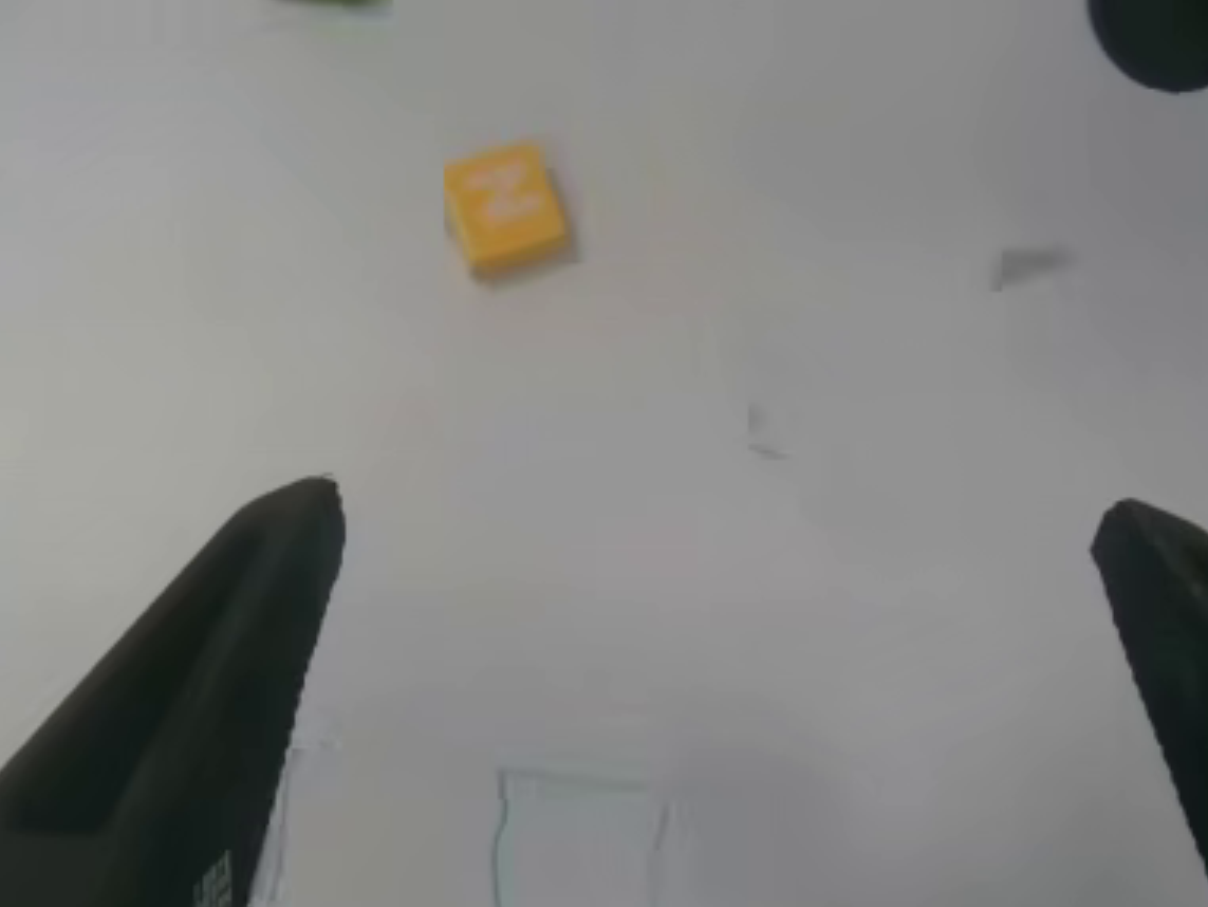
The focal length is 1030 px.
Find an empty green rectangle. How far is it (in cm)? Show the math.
Position in the image: (581, 857)
Opposite edges: (491, 850), (662, 865)
Apparent size = √((662 − 491)² + (865 − 850)²) = 172 px
Actual size ≈ 5.1 cm
Distance from the camera = focal length × actual size / apparent size = 1030 × 5.1 / 172 = 30.5 cm
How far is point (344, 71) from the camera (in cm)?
31.0
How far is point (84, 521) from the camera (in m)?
0.295
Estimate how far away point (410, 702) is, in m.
0.303
